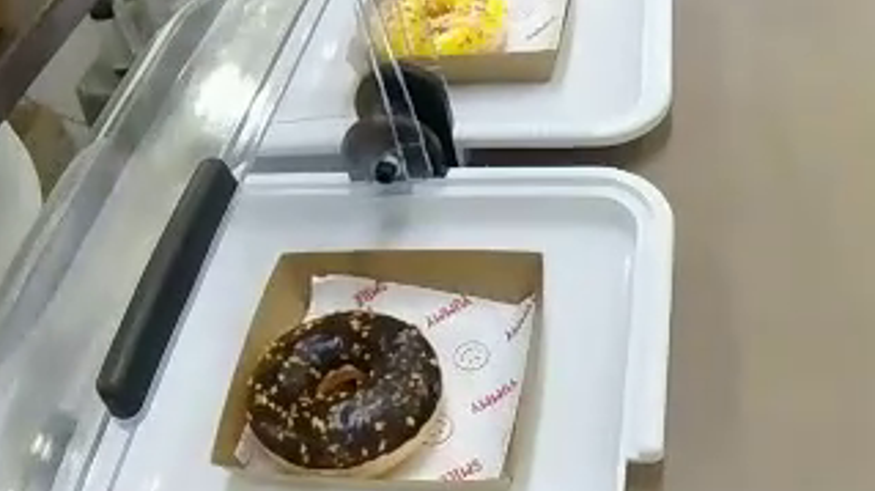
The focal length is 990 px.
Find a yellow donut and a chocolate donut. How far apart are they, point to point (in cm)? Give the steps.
Yellow donut: at (448, 15), depth ~ 65.2 cm
Chocolate donut: at (349, 385), depth ~ 45.1 cm
Offset across the image ~ 22.4 cm
Depth offset = 65.2 - 45.1 = 20.1 cm
Total distance = sqrt(offset across the image**2 + depth offset**2) = sqrt(22.4**2 + 20.1**2) = 30.1 cm
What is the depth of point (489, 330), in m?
0.498
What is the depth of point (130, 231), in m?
0.338
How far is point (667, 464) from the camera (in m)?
0.445
